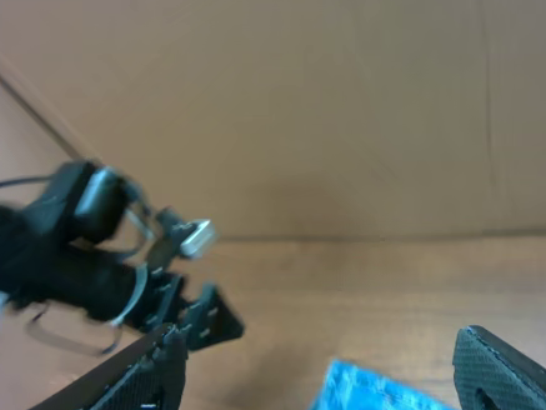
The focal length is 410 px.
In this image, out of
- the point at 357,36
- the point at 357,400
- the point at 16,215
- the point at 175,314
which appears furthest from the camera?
the point at 357,400

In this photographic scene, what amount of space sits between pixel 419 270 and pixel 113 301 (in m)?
0.551

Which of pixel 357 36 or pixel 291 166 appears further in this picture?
pixel 291 166

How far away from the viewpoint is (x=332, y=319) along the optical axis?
0.759 m

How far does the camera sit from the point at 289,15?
0.524 meters

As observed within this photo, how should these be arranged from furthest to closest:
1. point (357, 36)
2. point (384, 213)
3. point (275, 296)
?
point (275, 296) > point (384, 213) > point (357, 36)

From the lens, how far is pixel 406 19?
473 millimetres

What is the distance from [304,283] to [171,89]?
455 mm

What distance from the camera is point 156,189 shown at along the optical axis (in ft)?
3.201

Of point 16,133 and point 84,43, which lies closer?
point 84,43

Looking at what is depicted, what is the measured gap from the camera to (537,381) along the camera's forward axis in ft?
0.198

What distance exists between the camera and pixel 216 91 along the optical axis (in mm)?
672

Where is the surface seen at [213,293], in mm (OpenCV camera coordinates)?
(-58, 88, 416)

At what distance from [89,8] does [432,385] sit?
30.20 inches

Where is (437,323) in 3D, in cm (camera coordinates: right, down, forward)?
(27.7, 19.8, 65.5)

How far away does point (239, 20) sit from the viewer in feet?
1.819

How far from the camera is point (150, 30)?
0.623 meters

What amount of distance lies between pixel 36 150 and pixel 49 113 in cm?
12.5

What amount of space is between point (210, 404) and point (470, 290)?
19.89 inches

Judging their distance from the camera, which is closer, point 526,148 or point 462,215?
point 526,148

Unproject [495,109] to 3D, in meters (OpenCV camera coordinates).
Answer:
(0.307, -0.132, 0.524)

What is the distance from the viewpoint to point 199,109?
2.357 feet

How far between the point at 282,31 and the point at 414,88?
0.641 feet
